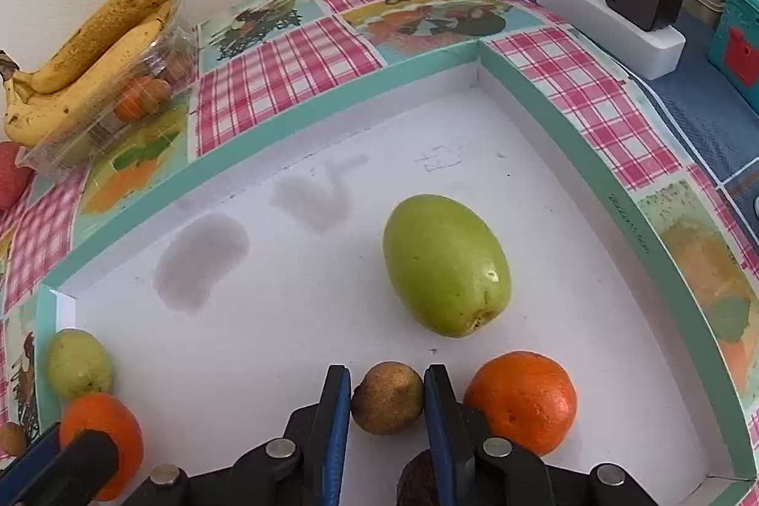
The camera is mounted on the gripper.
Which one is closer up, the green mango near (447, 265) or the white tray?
green mango
